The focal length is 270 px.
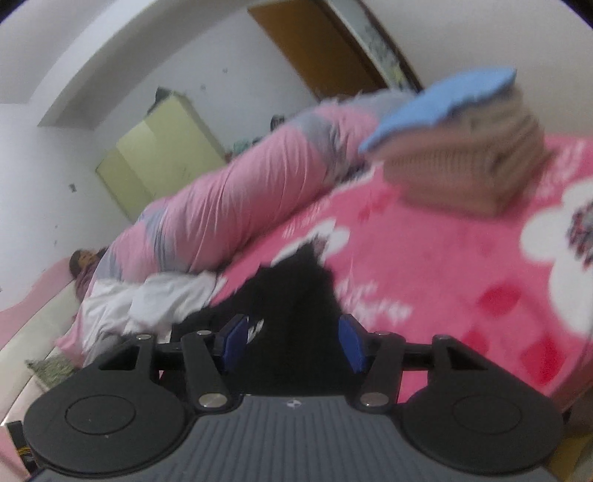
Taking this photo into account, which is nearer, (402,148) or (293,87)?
(402,148)

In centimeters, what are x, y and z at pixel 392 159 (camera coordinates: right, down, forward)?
(18.3, -17.7, 47.2)

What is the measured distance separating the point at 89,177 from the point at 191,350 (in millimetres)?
2756

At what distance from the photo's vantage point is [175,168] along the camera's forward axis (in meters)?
2.167

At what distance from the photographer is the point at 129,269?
2.772 feet

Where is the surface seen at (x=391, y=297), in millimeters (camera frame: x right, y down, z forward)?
(128, 55, 346)

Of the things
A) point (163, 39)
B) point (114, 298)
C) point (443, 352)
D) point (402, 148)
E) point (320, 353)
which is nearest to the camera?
point (443, 352)

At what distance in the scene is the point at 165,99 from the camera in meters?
1.931

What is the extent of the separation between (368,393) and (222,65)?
2946 mm

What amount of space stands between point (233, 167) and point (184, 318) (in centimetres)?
49.5

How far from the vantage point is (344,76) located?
2.152 meters

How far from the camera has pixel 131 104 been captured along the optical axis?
2.258 m

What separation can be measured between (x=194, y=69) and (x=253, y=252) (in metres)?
2.421

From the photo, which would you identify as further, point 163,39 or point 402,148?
point 163,39

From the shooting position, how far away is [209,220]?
837mm

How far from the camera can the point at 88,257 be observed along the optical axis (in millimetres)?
1308

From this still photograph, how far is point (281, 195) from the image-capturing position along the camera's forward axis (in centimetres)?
86.5

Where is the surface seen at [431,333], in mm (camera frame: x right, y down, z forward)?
(142, 82, 255)

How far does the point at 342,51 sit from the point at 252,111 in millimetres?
1073

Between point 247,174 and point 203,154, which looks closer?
point 247,174

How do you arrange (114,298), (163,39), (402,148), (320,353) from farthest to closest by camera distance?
(163,39) > (114,298) > (402,148) > (320,353)

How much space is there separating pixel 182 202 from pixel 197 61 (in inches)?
89.74

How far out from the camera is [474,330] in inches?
8.68
